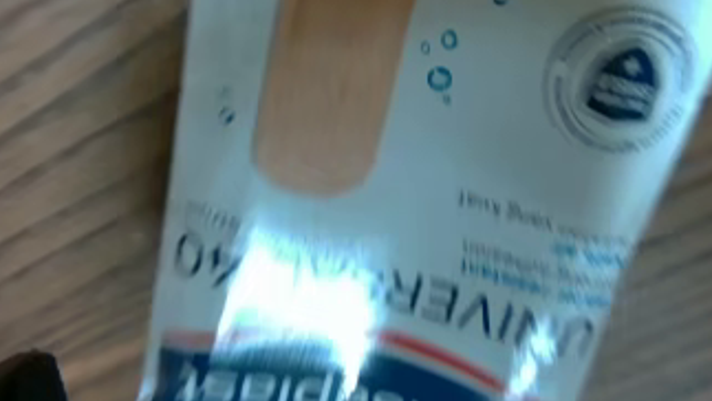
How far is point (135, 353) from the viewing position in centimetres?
17.5

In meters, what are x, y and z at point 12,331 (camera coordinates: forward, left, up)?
(0.173, 0.079, -0.030)

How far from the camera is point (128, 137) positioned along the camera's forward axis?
0.493 feet

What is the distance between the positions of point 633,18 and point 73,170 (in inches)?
4.54

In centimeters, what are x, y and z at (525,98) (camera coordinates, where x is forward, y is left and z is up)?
(10.5, -2.5, 1.5)

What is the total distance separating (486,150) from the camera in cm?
10.9

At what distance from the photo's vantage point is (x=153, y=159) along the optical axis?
0.153 metres

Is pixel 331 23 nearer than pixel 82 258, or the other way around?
pixel 331 23

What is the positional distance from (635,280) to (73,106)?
12.8 cm

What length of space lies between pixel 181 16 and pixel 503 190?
0.236 ft

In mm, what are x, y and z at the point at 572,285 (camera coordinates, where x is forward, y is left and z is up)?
(116, -35, -14)

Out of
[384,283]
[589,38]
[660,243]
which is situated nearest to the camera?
[589,38]

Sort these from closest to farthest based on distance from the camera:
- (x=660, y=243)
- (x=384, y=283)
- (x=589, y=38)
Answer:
(x=589, y=38)
(x=384, y=283)
(x=660, y=243)

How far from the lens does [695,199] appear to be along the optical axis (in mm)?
153

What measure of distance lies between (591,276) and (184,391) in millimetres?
73

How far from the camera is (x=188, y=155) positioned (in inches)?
4.40

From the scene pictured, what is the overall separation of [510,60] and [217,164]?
4.7cm

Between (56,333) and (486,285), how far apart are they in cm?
10.7

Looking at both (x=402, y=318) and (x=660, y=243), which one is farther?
(x=660, y=243)

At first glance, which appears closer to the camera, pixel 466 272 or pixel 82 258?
pixel 466 272

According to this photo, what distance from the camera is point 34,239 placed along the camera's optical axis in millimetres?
162

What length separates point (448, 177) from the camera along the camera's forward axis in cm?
11.2

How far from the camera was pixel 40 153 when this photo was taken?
153mm
